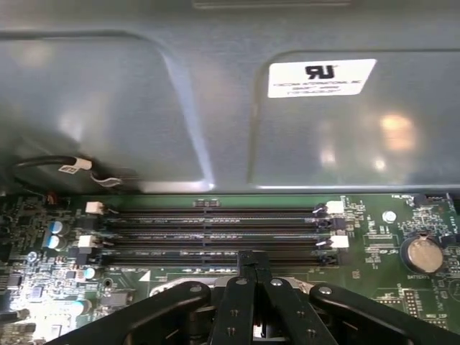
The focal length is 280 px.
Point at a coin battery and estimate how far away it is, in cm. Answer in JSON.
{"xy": [420, 253], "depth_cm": 16.7}
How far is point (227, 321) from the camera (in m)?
0.084
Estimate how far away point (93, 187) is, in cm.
18.3
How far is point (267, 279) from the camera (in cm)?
12.2
